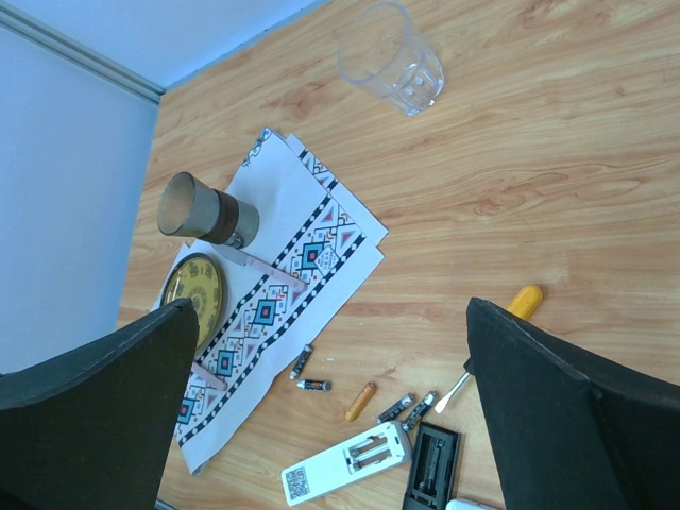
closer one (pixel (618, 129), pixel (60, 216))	pixel (618, 129)
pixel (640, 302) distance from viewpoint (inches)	12.8
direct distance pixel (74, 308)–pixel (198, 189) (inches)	17.7
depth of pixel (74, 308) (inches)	32.0
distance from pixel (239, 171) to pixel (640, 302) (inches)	19.9
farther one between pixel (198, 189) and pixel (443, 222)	pixel (198, 189)
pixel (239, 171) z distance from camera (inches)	25.6
